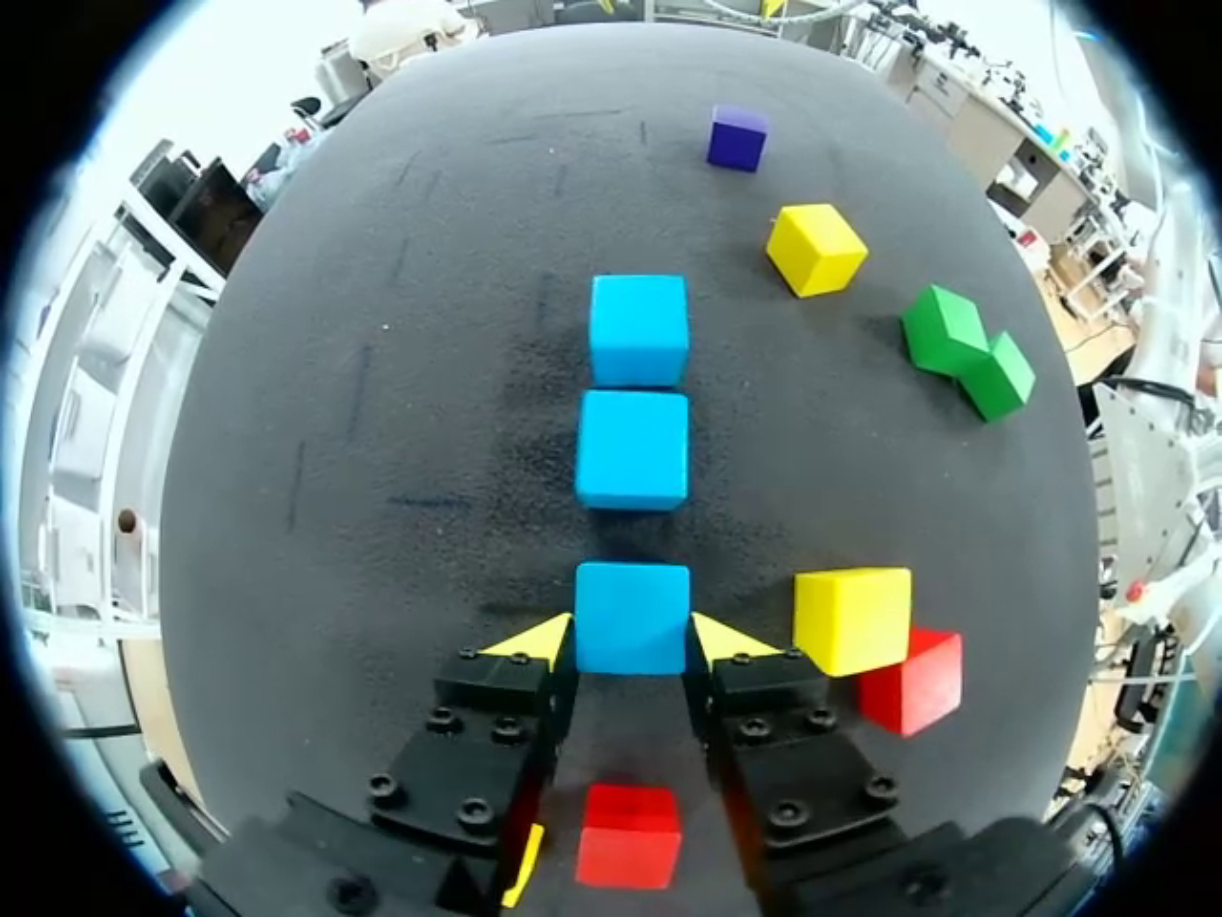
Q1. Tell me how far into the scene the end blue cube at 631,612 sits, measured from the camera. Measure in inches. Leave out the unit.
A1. 4.0

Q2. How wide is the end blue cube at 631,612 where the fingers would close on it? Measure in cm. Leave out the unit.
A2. 3.0

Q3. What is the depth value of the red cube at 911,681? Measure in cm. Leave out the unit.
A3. 9.4

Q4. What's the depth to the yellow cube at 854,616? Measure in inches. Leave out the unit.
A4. 3.9

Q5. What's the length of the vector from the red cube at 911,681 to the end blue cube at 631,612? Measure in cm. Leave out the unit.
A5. 9.8

